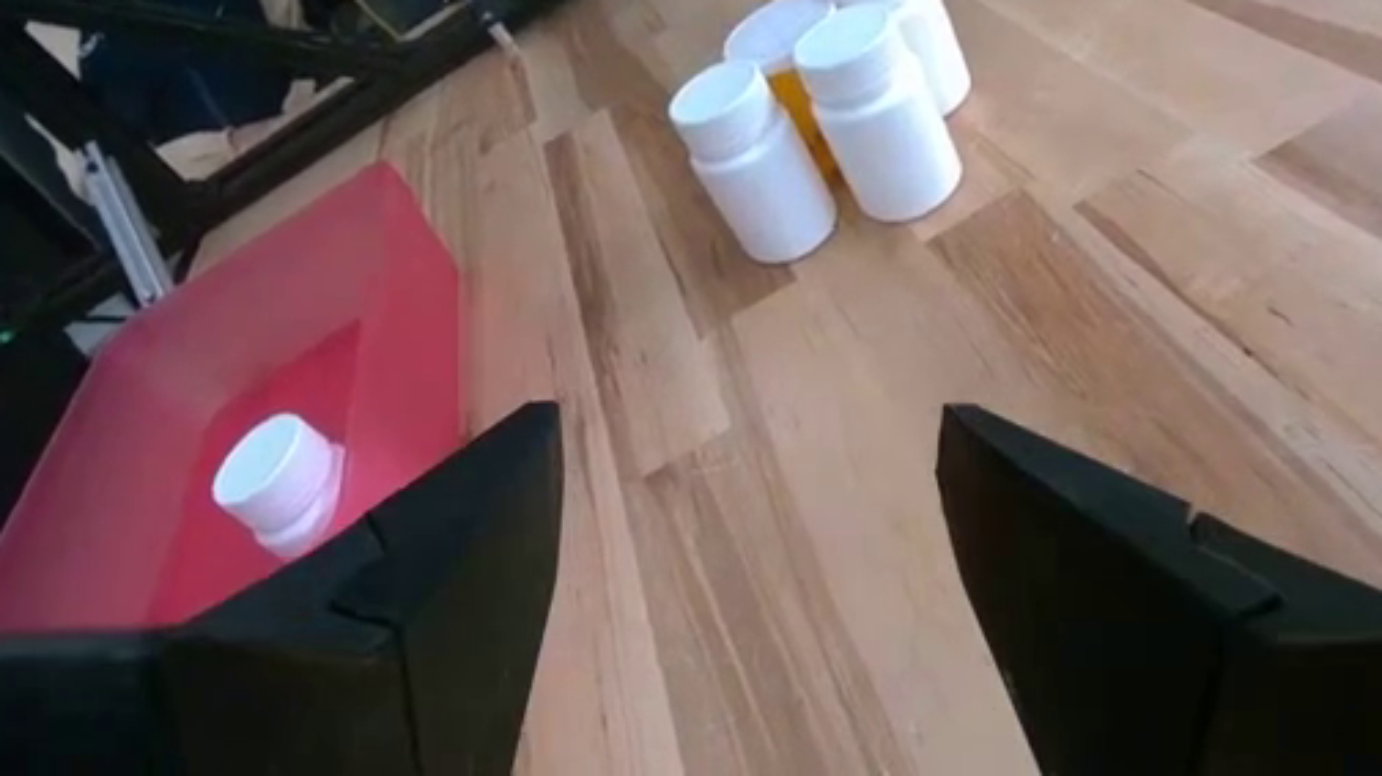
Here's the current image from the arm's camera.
Q1. The white bottle at <758, 174>: how wide? Answer in a sentence.
A1. I'd say 3.9 cm.

Q2. How long is the white bottle at <758, 174>, as best you can tell? Tell me briefly.
A2. Estimated 7.8 cm.

Q3. How far away does the white bottle at <758, 174> sit from the point where this was shot? Tell me briefly.
A3. Somewhere near 32.0 cm.

